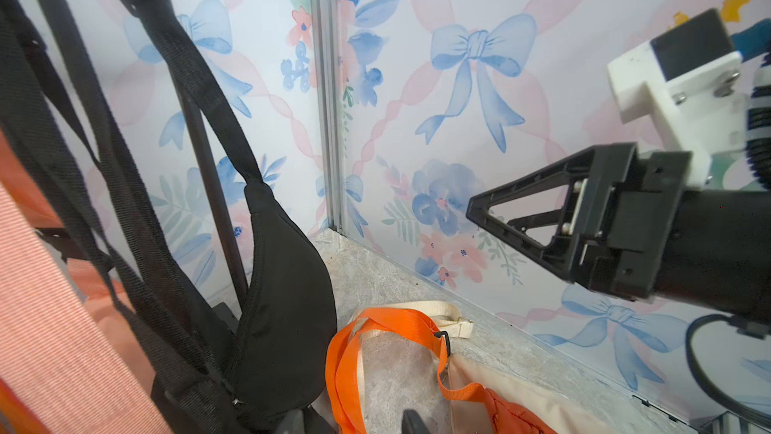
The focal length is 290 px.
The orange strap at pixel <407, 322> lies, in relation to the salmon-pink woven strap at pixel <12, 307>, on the right side of it in the image.
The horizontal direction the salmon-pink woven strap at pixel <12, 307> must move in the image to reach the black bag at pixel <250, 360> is right.
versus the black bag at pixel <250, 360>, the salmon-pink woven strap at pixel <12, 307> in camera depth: closer
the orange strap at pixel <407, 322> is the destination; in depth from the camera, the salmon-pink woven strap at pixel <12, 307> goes farther
